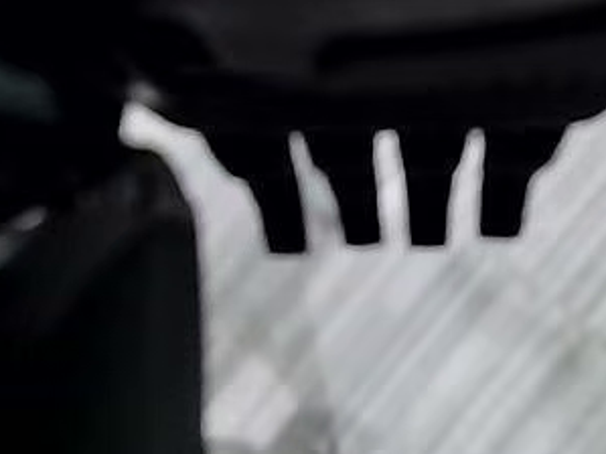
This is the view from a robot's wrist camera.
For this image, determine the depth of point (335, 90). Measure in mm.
65
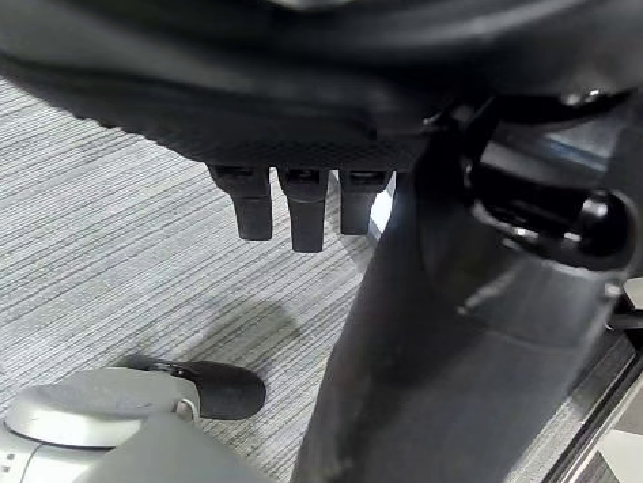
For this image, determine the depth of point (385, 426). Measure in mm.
75
